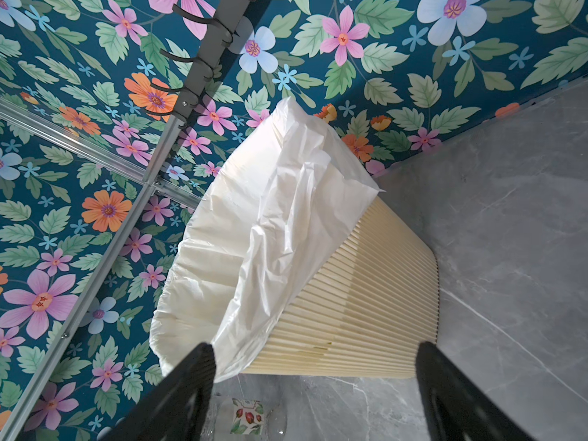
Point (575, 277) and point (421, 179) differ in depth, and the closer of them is point (575, 277).
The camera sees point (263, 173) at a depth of 34.9 cm.
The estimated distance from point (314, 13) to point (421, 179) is 31.2 cm.
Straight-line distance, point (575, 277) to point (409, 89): 32.3 cm.
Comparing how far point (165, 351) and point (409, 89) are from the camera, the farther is point (409, 89).
